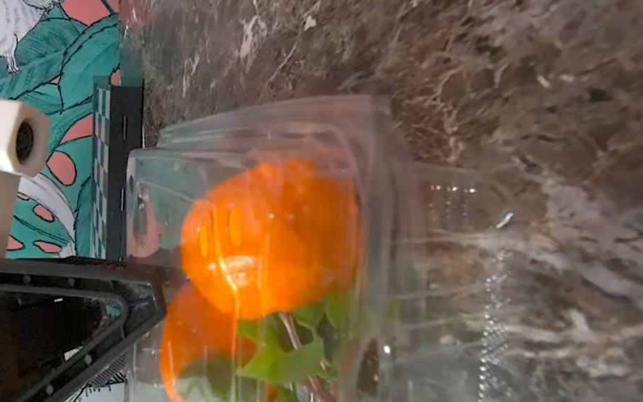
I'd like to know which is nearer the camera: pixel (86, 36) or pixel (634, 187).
Pixel (634, 187)

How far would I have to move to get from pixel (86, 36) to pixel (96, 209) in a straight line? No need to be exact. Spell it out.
Twenty-five centimetres

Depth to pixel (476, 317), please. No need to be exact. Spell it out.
Fifteen centimetres

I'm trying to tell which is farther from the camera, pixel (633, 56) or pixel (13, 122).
Pixel (13, 122)

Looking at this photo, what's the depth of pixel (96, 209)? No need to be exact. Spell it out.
Fifty-five centimetres

